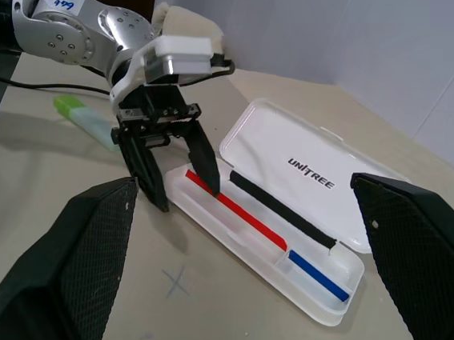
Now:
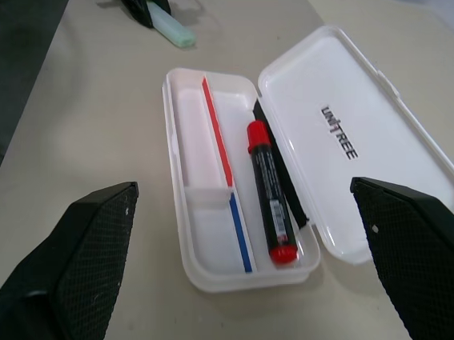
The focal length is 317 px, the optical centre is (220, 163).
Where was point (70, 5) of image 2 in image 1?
[6, 115]
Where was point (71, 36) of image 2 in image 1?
[9, 149]
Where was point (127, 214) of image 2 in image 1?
on the gripper
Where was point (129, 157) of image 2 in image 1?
hidden
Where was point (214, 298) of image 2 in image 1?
out of view
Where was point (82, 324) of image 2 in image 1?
on the gripper
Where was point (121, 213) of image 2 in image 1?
on the gripper
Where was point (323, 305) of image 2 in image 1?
out of view
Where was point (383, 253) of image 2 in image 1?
on the gripper
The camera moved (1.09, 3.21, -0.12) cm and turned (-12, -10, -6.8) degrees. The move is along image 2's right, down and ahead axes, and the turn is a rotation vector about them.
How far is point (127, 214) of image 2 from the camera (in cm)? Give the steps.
In image 1: it moves with the camera, so can't triangulate
Estimated depth ≈ 9.3 cm
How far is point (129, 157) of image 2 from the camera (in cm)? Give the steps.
In image 1: hidden, so can't triangulate
Estimated depth ≈ 24.5 cm
